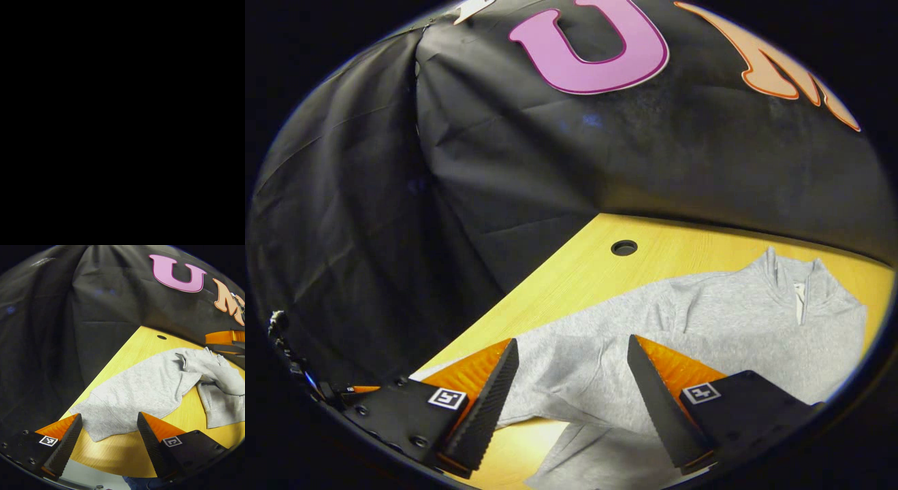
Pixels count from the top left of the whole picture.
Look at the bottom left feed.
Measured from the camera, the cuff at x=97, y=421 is 15 centimetres away.
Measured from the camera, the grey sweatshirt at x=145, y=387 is 23 centimetres away.
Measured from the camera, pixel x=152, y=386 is 23 centimetres away.
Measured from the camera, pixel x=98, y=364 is 74 centimetres away.
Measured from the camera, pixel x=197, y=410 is 19 centimetres away.
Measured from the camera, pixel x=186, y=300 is 41 centimetres away.
